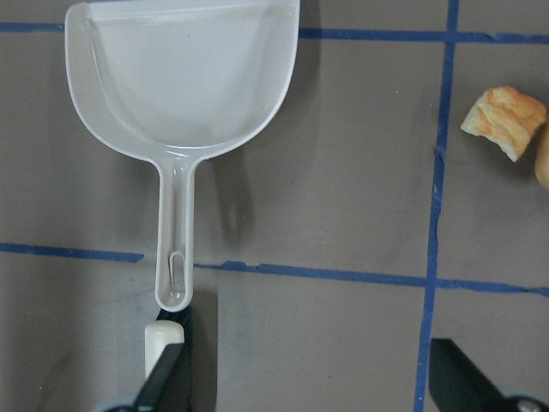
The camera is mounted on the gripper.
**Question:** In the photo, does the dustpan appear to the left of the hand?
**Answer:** Yes.

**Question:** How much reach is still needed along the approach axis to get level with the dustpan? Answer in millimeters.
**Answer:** 272 mm.

